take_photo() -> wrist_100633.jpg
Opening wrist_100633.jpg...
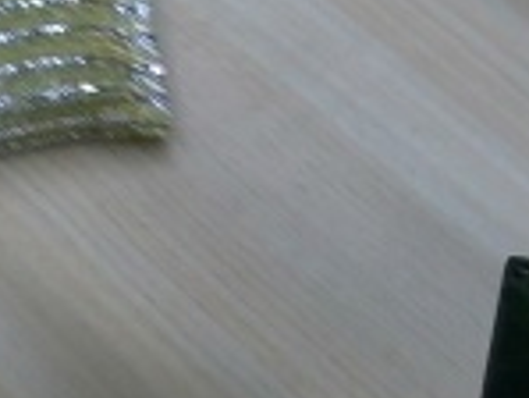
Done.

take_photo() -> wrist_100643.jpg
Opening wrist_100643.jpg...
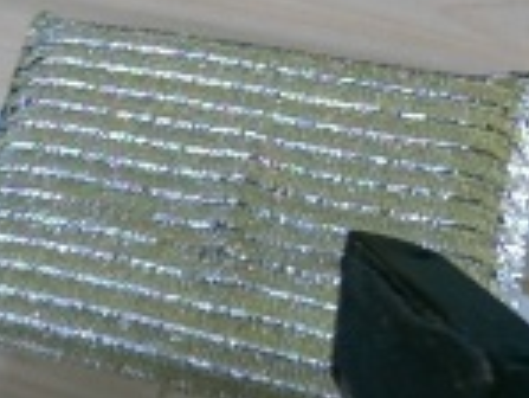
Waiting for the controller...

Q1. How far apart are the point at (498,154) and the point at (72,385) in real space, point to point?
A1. approx. 11.5 centimetres

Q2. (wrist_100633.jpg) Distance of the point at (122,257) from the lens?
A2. approx. 14.6 centimetres

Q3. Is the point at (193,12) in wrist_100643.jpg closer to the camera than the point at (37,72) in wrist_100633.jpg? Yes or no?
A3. no

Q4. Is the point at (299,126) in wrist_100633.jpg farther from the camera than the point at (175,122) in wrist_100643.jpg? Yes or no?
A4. no

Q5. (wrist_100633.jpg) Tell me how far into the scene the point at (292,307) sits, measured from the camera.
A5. approx. 14.9 centimetres

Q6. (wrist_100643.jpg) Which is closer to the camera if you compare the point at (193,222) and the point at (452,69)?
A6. the point at (193,222)

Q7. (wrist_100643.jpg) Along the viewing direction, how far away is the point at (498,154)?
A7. approx. 18.8 centimetres

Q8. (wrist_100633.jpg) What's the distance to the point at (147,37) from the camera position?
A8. approx. 15.5 centimetres

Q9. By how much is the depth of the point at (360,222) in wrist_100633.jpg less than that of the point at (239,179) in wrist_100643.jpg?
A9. 2.7 centimetres

